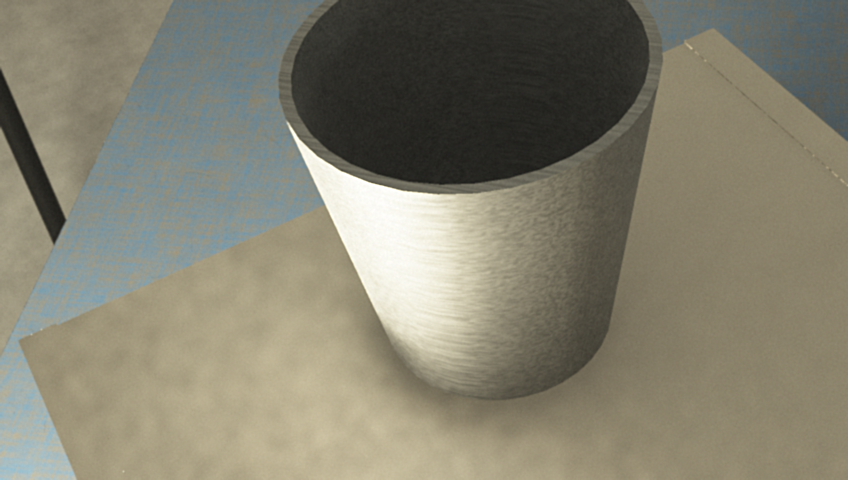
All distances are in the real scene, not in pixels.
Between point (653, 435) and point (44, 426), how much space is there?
66.0 cm

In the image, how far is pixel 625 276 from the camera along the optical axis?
39.6cm

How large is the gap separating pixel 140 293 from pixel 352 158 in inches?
3.47

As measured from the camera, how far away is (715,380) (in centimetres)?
36.8

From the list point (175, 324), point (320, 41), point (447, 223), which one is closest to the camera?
point (447, 223)

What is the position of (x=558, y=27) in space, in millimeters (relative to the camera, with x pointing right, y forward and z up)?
(35, 361, 55)

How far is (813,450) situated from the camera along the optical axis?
1.148 feet

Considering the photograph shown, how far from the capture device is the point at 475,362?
0.36m

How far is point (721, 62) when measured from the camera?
0.45 metres

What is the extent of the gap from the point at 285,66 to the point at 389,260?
5.3cm

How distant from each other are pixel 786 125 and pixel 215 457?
0.655 feet

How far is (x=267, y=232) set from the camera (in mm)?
425

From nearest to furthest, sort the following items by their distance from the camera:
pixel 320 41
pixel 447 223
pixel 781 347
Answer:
pixel 447 223, pixel 320 41, pixel 781 347

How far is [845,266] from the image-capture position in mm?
389

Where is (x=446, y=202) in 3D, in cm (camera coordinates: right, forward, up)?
(0.5, 30.0, 0.8)

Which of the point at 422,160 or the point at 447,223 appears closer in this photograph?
the point at 447,223

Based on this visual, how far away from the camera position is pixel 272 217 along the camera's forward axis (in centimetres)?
104.7

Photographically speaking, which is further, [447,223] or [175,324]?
[175,324]

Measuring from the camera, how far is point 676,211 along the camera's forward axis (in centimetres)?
41.1

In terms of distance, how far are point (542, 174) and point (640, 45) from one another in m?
0.05

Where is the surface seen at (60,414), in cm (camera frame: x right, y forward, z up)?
(-10.0, 38.5, -4.8)

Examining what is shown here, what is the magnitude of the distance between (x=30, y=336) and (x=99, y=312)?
2.1cm
